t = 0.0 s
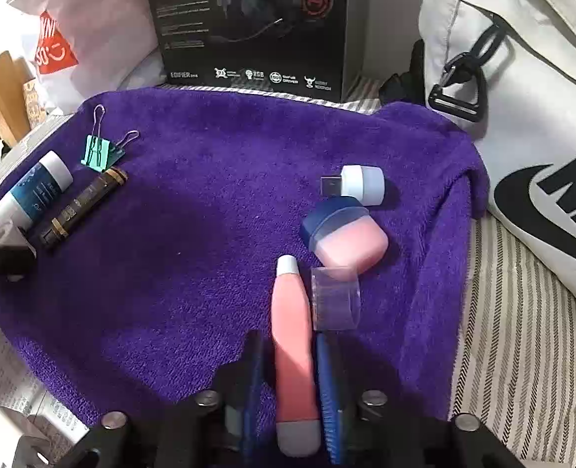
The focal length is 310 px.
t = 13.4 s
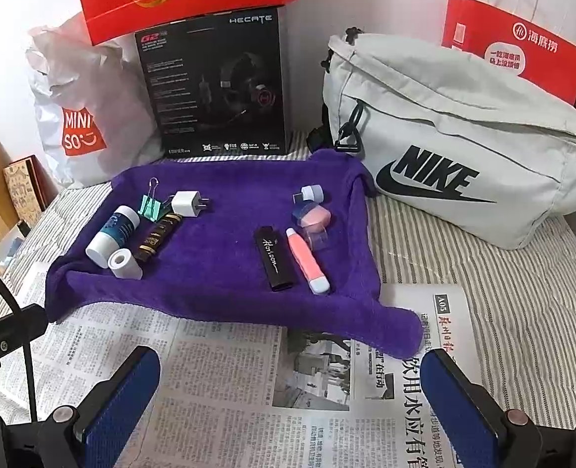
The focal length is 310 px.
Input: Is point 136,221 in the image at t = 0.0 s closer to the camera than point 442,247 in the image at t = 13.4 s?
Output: yes
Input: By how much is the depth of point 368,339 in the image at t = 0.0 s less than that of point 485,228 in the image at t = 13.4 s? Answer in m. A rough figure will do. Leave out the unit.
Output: 0.18
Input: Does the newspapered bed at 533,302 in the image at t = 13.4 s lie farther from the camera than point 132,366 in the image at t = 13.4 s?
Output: yes
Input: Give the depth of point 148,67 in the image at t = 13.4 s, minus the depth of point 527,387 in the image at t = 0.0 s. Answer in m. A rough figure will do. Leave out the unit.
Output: 0.27
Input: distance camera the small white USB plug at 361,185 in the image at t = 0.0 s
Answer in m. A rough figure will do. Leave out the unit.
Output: 0.16
